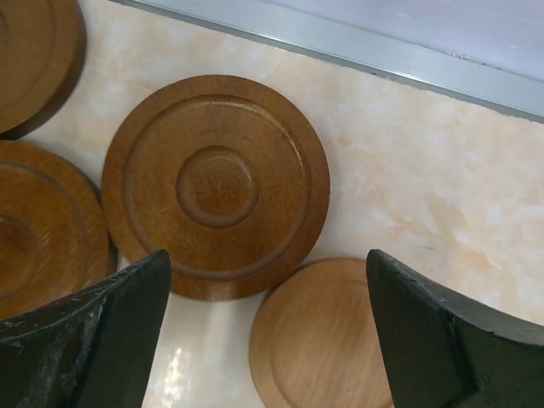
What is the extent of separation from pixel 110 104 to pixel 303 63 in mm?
103

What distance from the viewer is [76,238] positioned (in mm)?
176

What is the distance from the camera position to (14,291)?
17.3 centimetres

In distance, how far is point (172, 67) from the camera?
0.193 m

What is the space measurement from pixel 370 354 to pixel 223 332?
73 mm

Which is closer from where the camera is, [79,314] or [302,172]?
[79,314]

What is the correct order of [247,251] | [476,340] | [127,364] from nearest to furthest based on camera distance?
[476,340]
[127,364]
[247,251]

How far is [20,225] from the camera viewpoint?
6.96 inches

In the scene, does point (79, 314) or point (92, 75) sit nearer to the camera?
point (79, 314)

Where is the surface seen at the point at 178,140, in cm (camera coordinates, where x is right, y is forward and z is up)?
(-4.6, 18.1, 3.1)

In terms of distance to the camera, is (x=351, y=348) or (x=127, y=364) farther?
(x=351, y=348)

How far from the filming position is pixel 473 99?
0.197m

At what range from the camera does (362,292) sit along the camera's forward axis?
18.2cm

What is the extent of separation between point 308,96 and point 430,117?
0.217ft

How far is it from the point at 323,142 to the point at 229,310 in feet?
0.321

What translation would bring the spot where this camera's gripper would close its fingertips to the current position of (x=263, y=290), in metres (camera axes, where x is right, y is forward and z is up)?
(-0.003, 0.027, -0.020)

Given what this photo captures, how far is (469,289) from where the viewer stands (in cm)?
18.6

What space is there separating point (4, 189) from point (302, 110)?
0.497 ft

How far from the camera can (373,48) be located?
0.198 m

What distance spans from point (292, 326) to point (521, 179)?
144mm

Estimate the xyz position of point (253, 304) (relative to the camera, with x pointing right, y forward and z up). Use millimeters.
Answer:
(-9, 182, -50)

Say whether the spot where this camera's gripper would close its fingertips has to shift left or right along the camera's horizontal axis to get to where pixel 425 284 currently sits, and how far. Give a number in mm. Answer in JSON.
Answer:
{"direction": "right", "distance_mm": 46}

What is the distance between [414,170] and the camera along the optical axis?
192 mm

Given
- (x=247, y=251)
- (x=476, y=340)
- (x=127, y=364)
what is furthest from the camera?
(x=247, y=251)

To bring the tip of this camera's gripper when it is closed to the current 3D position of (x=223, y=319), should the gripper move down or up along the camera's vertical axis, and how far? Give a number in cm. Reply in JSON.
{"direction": "down", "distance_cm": 3.5}

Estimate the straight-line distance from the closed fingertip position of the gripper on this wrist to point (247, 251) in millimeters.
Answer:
31

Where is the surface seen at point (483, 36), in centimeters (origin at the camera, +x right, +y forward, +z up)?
(10.8, 18.4, 8.6)
